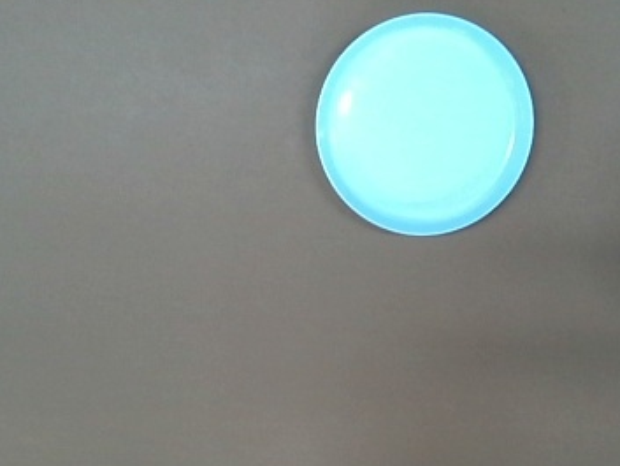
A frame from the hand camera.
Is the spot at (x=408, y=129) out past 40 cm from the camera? Yes.
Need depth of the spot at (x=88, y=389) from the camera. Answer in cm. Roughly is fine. The spot at (x=88, y=389) sits about 68 cm away.
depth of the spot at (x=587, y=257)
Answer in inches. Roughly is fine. About 24 in.
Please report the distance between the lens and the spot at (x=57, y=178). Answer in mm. I'd say 651 mm.
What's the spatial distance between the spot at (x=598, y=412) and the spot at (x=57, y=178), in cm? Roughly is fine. They're about 55 cm apart.
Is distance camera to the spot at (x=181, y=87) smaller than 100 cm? Yes.
